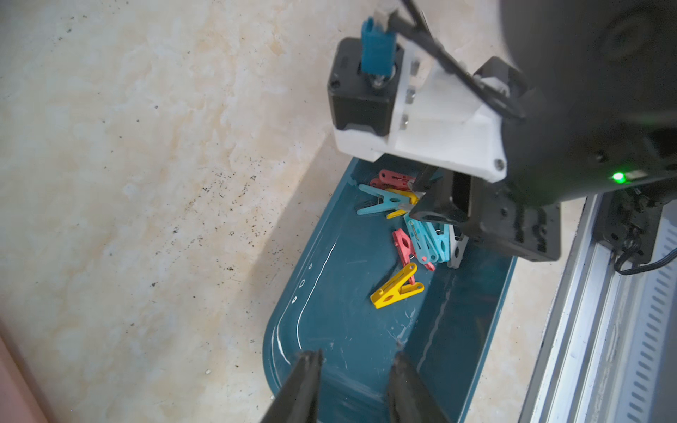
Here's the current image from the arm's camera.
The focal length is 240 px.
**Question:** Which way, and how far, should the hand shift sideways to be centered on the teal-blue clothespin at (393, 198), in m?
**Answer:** 0.051 m right

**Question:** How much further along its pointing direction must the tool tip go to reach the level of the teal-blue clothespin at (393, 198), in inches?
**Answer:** 6.9 in

